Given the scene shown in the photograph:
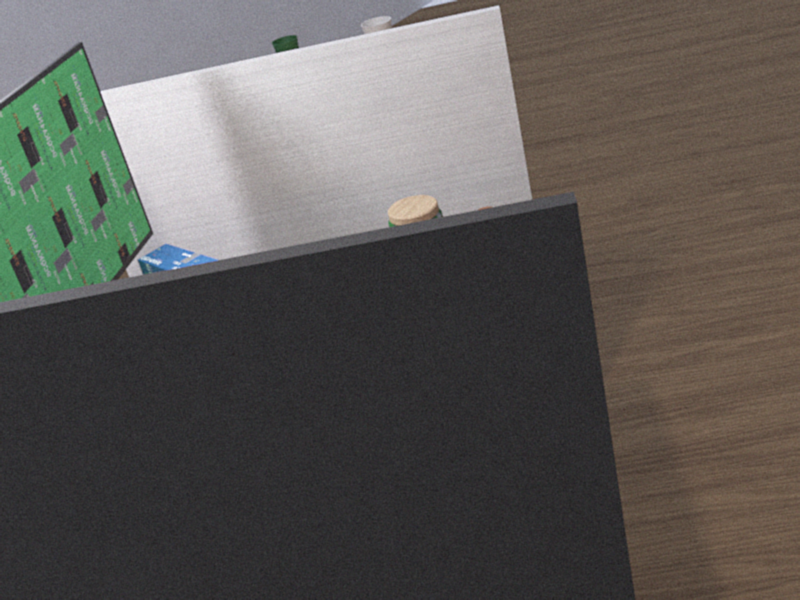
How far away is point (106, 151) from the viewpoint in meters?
1.67

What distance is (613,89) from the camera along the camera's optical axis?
4.12 metres

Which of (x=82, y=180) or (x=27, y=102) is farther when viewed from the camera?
(x=82, y=180)

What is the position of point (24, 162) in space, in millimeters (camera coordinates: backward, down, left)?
(-1447, -190, 518)

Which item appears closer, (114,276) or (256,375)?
(256,375)

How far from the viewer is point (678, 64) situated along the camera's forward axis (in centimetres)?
419.9

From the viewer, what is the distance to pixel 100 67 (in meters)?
4.21

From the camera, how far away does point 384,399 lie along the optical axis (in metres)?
0.89

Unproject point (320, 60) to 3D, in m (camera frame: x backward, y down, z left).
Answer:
(-1.894, -0.433, 0.144)

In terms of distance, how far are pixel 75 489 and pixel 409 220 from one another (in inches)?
30.01

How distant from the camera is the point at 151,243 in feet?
6.83

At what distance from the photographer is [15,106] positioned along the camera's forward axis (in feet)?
4.72

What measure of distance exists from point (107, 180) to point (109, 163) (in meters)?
0.03

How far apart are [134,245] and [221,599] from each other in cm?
85.0

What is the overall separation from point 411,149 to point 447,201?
0.13 m

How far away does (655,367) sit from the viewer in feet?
8.20

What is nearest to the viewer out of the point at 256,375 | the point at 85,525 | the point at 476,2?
the point at 256,375

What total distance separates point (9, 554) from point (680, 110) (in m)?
3.27

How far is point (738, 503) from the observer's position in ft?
6.75

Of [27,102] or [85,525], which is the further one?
[27,102]

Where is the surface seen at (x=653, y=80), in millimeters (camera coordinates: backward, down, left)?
(-4108, -860, -993)

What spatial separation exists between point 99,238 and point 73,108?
0.20m

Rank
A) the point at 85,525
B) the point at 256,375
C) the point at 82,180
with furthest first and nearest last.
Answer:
1. the point at 82,180
2. the point at 85,525
3. the point at 256,375
